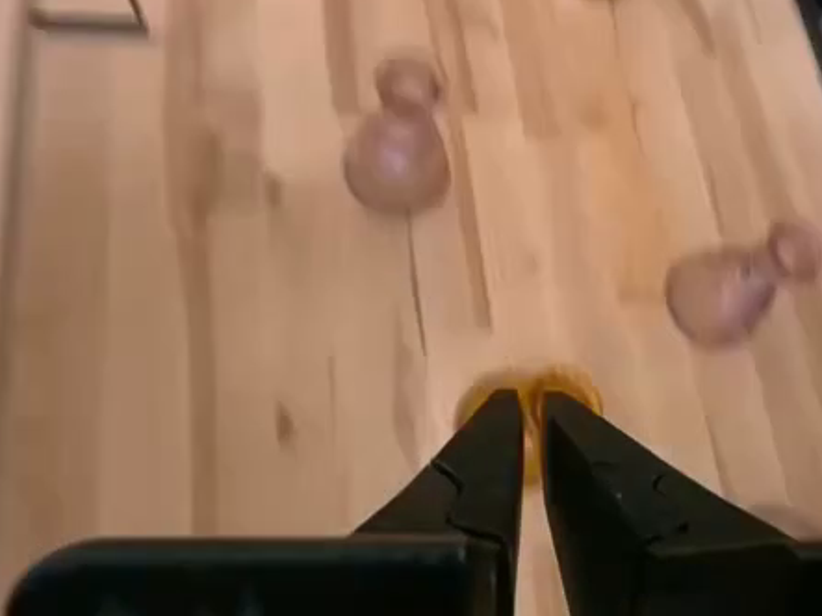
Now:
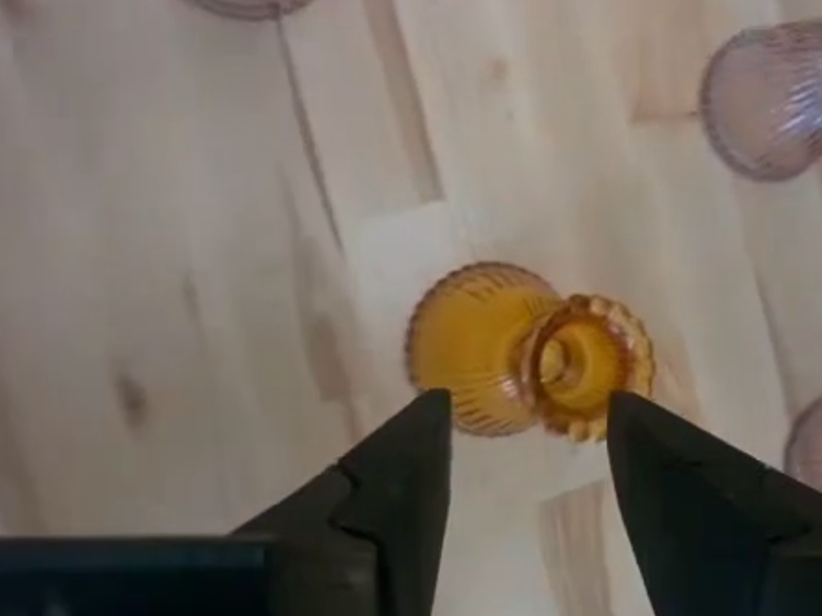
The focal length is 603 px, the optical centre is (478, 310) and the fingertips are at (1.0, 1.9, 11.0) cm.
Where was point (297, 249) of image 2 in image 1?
[398, 351]
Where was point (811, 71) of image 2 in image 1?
[731, 278]
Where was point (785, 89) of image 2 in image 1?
[718, 288]
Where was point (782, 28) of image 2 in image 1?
[720, 254]
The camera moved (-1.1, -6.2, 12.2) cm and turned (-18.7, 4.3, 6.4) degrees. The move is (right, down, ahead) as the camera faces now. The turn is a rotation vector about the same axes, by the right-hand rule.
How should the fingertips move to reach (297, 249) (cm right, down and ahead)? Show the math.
Same point in image 1: (398, 351)
Lens distortion: small
Corrected for the turn = (398, 351) rotated by (18.7, -4.3, -6.4) degrees = (342, 162)
Parallax in y = 162 - 249 = -87 px
Pixels from centre = 162 - 310 = -148 px
Depth = (focal length · move down - pixels from centre · move ahead) / parallax = (603 · (-6.2) - (-148) · 12.2) / (-87) = (-3738.6 - (-1805.6)) / (-87) = -1933 / (-87) = 22.2 cm
Right of the camera = (x - centre x) · depth / focal length = (297 - 478) · 22.2 / 603 = -6.7 cm
Down from the camera = (y - centre y) · depth / focal length = (249 - 310) · 22.2 / 603 = -2.2 cm
From the fingertips = (right, down, depth) - fingertips = (-6.7, -2.2, 22.2) - (1.0, 1.9, 11.0) = (-7.7, -4.1, 11.2) cm
Between the fingers? no
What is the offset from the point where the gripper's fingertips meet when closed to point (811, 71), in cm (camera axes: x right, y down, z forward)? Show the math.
Same point in image 1: (731, 278)
Lens distortion: small
Corrected for the turn = (731, 278) rotated by (18.7, -4.3, -6.4) degrees = (680, 46)
Parallax in x = 680 - 811 = -131 px
Pixels from centre = 680 - 478 = 202 px
Depth = (focal length · move right - pixels from centre · move ahead) / parallax = (603 · (-1.1) - 202 · 12.2) / (-131) = (-663.3 - 2464.4) / (-131) = -3127.7 / (-131) = 23.9 cm
Right of the camera ≈ 13.4 cm
Down from the camera ≈ -9.5 cm
From the fingertips = (right, down, depth) - fingertips = (13.4, -9.5, 23.9) - (1.0, 1.9, 11.0) = (12.4, -11.4, 12.9) cm
Between the fingers? no
